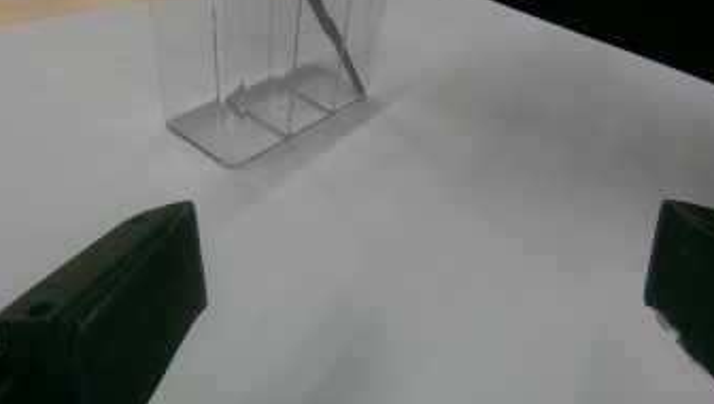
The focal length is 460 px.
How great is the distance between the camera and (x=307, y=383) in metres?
0.171

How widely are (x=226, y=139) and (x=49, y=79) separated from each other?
0.132m

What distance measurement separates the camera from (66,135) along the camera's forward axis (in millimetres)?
247

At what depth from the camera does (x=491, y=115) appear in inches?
13.29

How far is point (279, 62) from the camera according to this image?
23.0 cm

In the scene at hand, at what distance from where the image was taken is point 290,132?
0.893ft

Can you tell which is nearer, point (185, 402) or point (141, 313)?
point (141, 313)

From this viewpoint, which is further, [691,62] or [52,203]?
[691,62]

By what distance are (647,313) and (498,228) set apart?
0.082m

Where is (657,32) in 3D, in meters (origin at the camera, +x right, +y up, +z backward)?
(0.511, 0.287, -0.746)

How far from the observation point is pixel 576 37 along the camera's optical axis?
1.636 ft

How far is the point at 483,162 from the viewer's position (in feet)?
0.956

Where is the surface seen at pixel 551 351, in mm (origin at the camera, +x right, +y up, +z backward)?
(84, -64, -196)

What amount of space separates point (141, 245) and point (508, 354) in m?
0.164

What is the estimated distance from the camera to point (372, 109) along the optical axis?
316 millimetres

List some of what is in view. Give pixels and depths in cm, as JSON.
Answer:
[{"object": "box", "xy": [247, 47], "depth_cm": 20.8}]

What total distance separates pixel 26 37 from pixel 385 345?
1.017 ft

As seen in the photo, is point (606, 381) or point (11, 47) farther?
point (11, 47)
